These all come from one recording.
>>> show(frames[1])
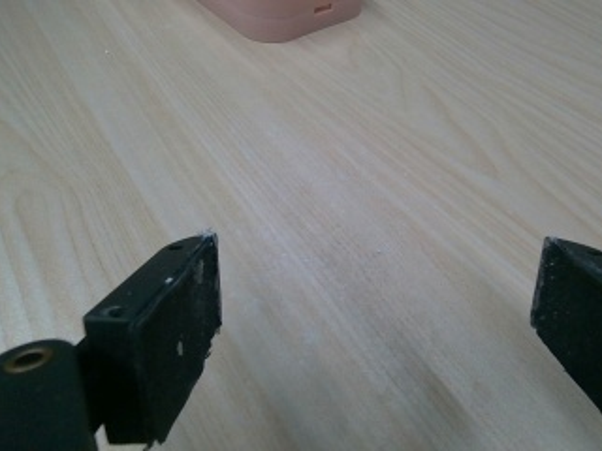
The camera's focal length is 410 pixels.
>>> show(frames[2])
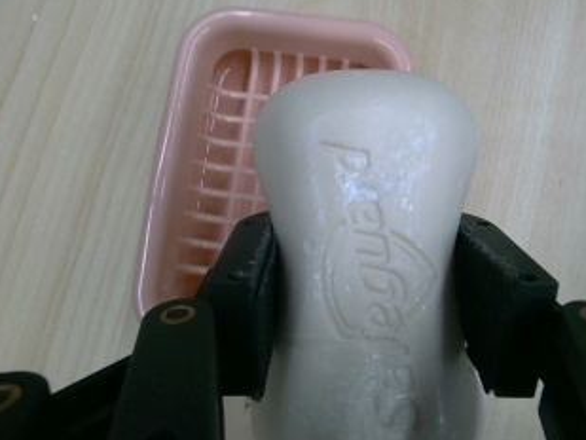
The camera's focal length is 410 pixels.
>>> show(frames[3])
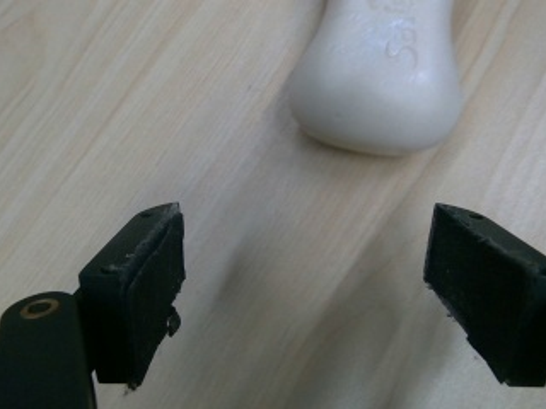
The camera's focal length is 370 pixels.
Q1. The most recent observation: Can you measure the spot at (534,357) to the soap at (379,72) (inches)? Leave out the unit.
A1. 3.0

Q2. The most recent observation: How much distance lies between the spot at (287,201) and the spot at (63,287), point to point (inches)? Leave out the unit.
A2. 3.4

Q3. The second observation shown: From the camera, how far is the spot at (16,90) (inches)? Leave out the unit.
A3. 7.5

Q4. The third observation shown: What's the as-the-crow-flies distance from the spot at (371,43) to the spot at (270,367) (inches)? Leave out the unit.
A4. 4.1

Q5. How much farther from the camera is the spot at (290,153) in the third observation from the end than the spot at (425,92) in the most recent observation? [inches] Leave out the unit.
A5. 3.0

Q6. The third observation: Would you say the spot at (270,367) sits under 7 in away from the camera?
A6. yes

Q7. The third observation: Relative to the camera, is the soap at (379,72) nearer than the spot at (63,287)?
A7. yes

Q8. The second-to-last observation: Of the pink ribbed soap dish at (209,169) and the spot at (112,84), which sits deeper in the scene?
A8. spot at (112,84)

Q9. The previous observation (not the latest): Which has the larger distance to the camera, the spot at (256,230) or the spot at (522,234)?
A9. spot at (522,234)

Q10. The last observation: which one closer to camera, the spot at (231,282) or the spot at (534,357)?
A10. spot at (534,357)

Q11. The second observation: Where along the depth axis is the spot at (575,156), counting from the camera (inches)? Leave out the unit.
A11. 6.3

